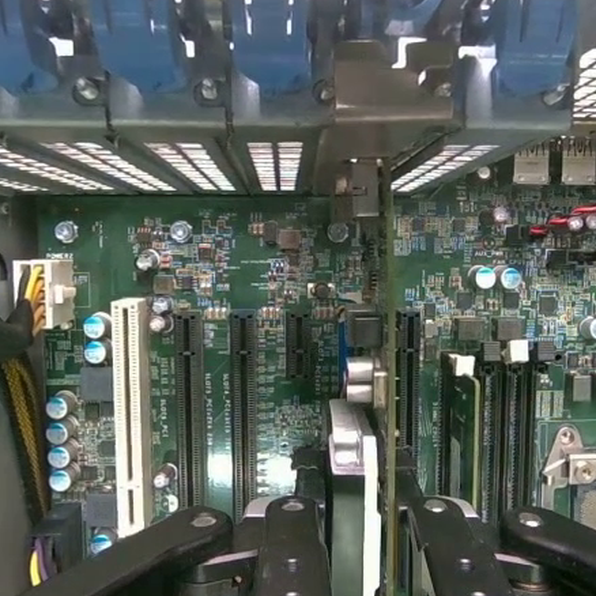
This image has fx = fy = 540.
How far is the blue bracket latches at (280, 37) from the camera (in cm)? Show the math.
Actual span ≈ 1.1 cm
Edge pixels: (233, 39), (308, 37)
Span in pixels = √((308 − 233)² + (39 − 37)²) = 75 px
Depth = focal length × actual span ÷ span in pixels = 540 × 1.1 ÷ 75 = 7.9 cm
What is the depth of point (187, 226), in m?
0.199
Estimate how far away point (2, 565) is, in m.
0.182
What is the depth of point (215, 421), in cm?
20.4
